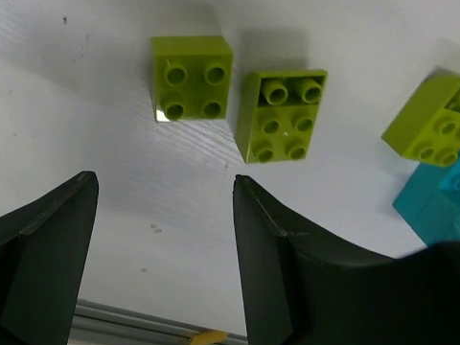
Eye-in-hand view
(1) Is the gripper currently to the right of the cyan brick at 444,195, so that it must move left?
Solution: No.
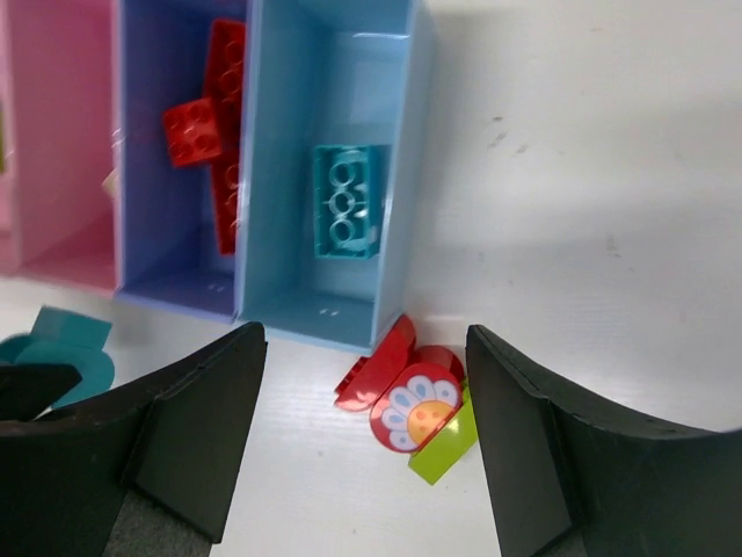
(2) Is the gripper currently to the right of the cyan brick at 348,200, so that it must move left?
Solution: Yes.
